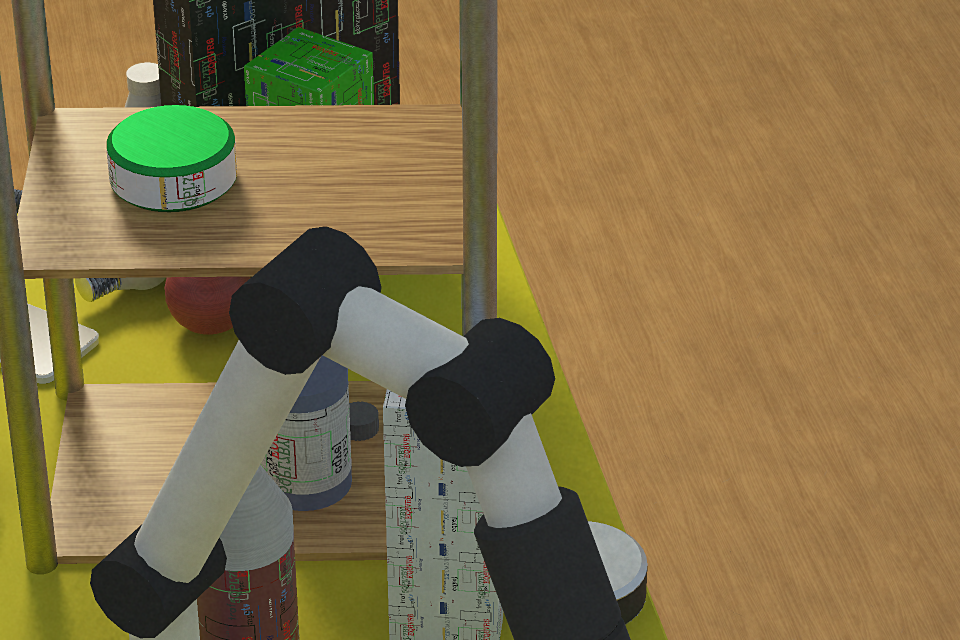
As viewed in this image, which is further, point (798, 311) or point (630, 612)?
point (798, 311)

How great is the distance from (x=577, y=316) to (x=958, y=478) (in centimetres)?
50.5

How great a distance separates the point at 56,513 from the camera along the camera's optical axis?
2.012 metres

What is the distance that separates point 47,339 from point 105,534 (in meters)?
0.236

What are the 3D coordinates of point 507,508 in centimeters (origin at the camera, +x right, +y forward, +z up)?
(1.5, 151.6, -10.0)

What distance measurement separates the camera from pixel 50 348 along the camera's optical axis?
2.167 meters

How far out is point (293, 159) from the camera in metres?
1.938

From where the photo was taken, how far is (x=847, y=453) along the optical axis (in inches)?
124.28

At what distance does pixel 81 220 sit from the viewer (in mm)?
1879

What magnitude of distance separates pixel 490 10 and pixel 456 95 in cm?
205.0

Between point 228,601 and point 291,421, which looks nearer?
point 228,601

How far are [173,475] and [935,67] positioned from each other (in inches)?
92.94

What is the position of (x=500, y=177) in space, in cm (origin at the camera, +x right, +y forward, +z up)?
(2.6, 360.5, 17.9)

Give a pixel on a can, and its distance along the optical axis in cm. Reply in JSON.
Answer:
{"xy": [171, 158], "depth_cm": 187.5}

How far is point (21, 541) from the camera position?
6.558 ft

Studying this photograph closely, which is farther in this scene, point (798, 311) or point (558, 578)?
point (798, 311)

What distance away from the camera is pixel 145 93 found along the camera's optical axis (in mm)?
2240

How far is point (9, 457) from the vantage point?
2.074 metres
